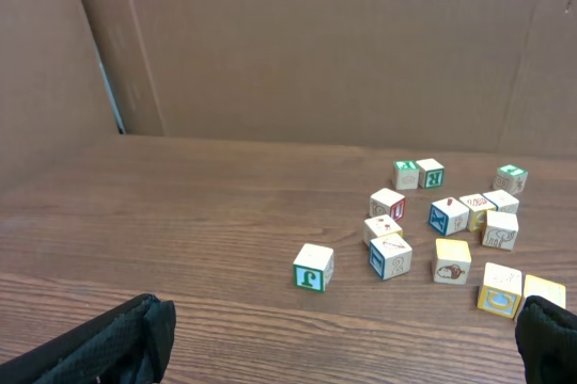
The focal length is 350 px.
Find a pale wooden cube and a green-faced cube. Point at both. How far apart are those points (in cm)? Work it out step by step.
Pale wooden cube: pixel (313, 262), depth ~ 31.5 cm
Green-faced cube: pixel (513, 175), depth ~ 45.6 cm
Offset in the image plane ~ 27.0 cm
Depth offset = 45.6 - 31.5 = 14.1 cm
Straight-line distance = sqrt(offset in the image plane**2 + depth offset**2) = sqrt(27.0**2 + 14.1**2) = 30.5 cm
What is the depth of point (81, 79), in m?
0.641
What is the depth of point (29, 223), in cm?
42.9
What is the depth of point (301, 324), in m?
0.293
